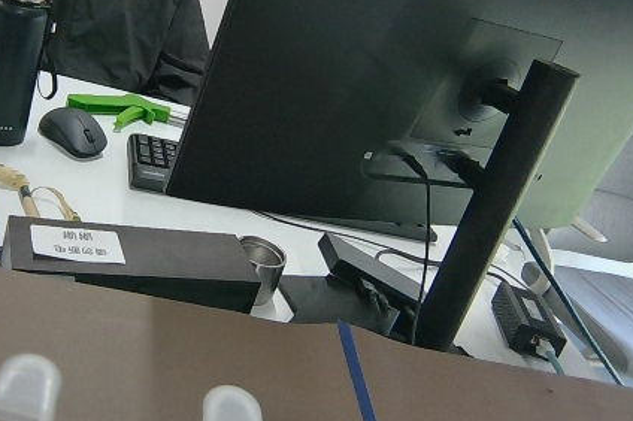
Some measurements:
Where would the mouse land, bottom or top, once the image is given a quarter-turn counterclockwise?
Bottom.
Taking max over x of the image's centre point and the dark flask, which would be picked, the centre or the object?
The centre.
